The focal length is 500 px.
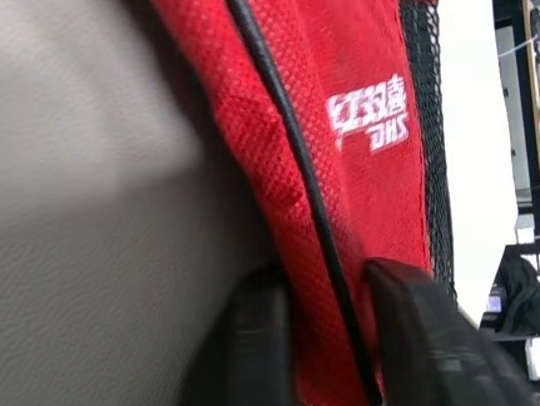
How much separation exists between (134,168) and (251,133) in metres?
0.020

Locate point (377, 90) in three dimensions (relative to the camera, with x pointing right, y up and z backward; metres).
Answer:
(0.028, 0.029, -0.129)

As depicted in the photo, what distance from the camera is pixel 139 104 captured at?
0.265 ft

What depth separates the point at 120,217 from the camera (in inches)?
3.05

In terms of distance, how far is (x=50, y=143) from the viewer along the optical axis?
70 mm

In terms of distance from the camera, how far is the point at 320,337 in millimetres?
86

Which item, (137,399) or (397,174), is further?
(397,174)

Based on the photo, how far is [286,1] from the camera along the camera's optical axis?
0.081m

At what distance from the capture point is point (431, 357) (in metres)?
0.068

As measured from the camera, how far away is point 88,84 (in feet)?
0.244

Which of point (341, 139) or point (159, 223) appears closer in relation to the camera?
point (159, 223)

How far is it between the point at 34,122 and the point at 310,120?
0.143 feet

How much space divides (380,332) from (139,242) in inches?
1.79

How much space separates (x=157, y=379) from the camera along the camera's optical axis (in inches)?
3.18

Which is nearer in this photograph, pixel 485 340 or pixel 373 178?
pixel 485 340

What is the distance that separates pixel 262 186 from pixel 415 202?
3.52 inches

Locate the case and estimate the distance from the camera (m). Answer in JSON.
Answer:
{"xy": [350, 134], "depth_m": 0.119}

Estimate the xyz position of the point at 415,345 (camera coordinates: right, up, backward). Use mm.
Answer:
(21, -21, -70)
